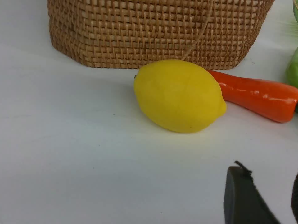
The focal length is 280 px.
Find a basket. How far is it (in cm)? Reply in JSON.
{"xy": [148, 30], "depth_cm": 29.3}
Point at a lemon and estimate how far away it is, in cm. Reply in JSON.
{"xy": [179, 95], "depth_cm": 23.9}
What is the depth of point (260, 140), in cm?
30.4
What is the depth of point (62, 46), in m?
0.320
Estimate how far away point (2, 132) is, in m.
0.235
